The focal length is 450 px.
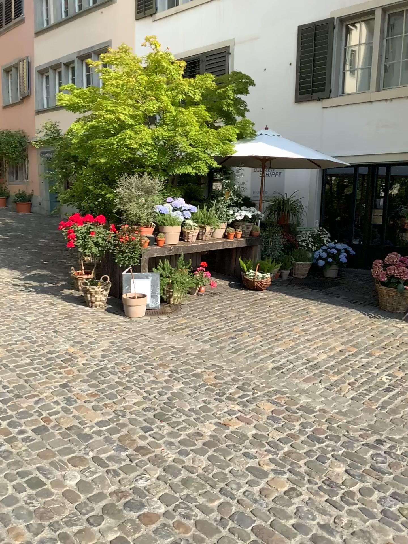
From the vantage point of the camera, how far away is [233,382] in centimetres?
358

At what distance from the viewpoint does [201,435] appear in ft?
9.05

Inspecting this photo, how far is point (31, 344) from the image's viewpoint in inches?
161

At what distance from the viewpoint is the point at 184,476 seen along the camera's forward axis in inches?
92.8

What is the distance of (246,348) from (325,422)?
1.48 m

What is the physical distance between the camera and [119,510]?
2082mm

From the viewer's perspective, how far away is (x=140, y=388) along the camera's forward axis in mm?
3328

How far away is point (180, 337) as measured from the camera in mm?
4582

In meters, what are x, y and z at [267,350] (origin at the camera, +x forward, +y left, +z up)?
(4.39, -0.61, -0.78)

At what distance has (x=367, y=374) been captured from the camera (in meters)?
3.96

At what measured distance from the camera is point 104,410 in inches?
117

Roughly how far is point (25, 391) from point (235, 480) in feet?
5.47

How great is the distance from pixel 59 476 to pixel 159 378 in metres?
1.33

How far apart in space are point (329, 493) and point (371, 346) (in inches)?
107

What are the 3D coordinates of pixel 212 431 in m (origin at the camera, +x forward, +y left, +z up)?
(2.81, -0.05, -1.00)

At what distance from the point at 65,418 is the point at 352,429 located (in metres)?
1.85

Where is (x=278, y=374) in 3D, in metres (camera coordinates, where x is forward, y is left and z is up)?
(3.82, -0.62, -0.87)
